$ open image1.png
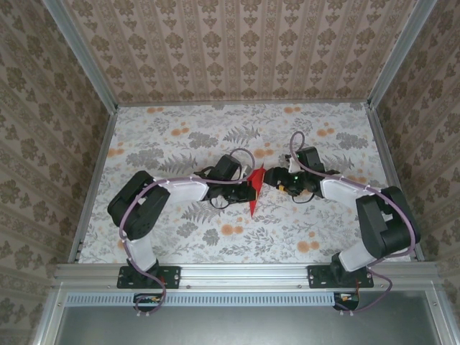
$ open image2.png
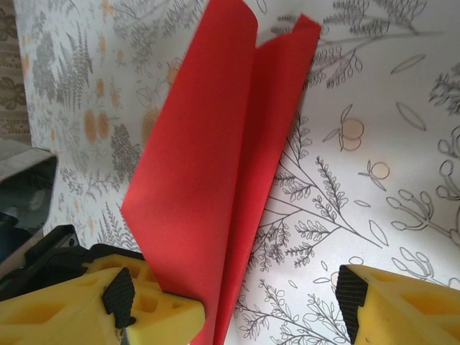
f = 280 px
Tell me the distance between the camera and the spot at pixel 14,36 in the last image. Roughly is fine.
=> 60 cm
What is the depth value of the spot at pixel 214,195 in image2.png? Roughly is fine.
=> 12 cm
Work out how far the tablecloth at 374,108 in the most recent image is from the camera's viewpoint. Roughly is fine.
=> 11 cm
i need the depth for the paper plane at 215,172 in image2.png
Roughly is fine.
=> 12 cm
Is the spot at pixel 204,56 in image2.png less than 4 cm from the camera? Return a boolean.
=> false
